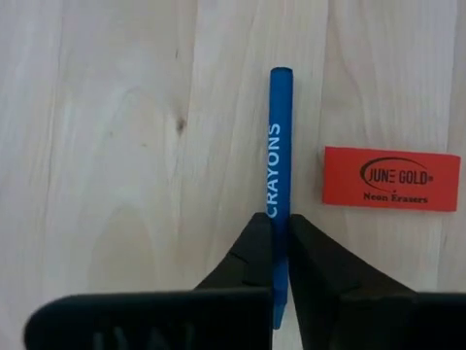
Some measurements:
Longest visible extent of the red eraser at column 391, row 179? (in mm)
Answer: 43 millimeters
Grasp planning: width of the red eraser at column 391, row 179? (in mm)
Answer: 18 millimeters
